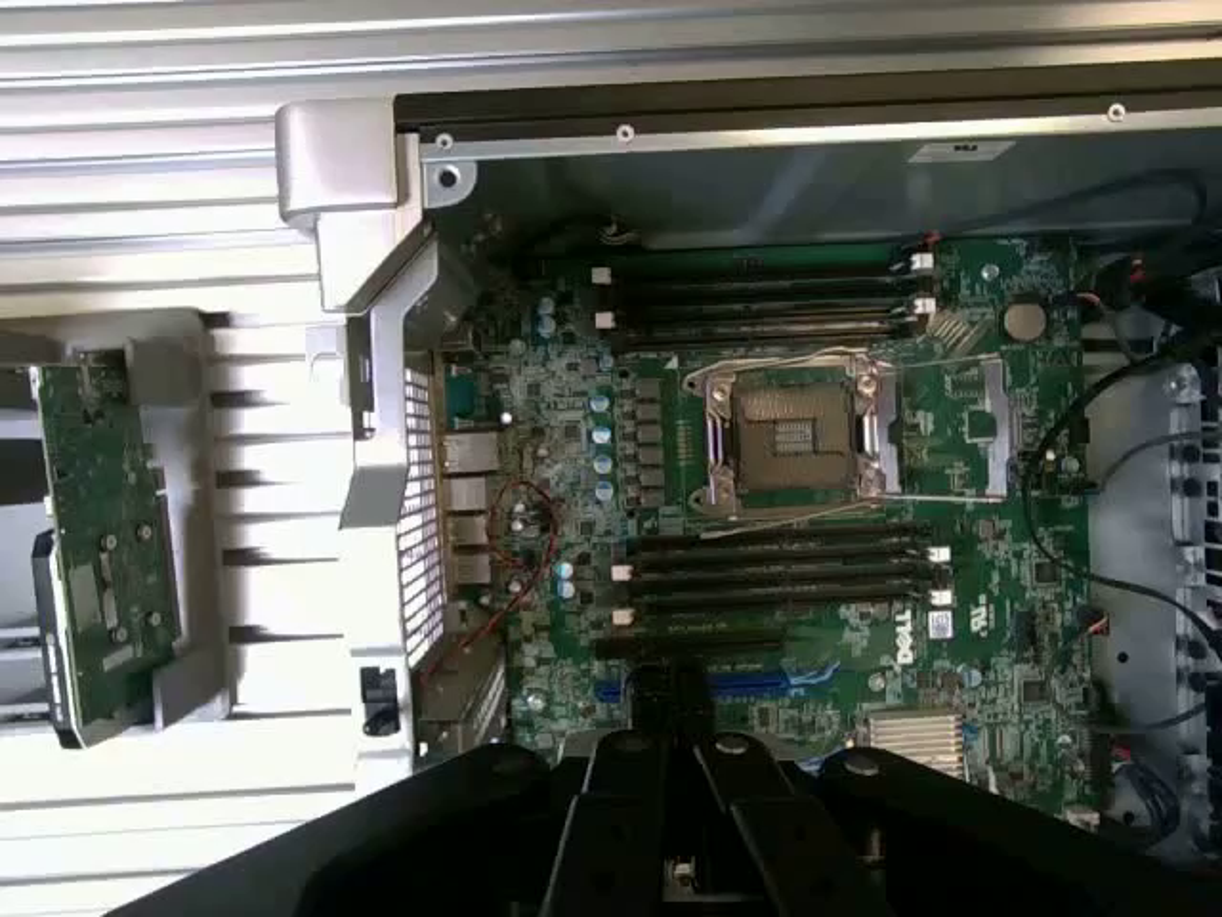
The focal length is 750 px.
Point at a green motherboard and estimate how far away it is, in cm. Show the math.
Location: (923, 619)
Endpoints: (495, 542), (1023, 526)
Apparent span = √((1023 - 495)² + (542 - 526)²) = 528 px
Physical span ≈ 25.5 cm
Distance = focal length · physical span / apparent span = 750 · 25.5 / 528 = 36.2 cm
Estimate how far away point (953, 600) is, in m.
0.361
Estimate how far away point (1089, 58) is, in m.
0.358
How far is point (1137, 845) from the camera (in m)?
0.355
